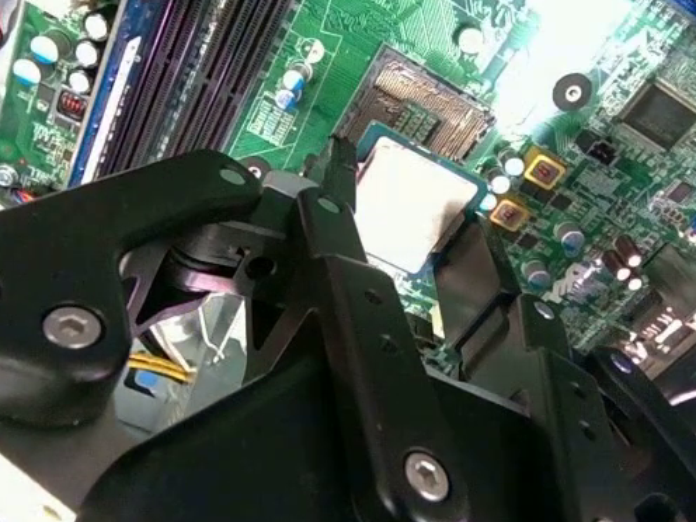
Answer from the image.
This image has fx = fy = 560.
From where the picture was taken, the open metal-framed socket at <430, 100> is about 17 cm away.
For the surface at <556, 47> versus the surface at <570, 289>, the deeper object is the surface at <570, 289>.
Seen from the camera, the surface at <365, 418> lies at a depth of 7 cm.
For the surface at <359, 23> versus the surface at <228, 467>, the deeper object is the surface at <359, 23>.
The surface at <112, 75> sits 15 cm from the camera.
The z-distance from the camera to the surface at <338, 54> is 17 cm.
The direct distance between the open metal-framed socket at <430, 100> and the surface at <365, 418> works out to 13 cm.
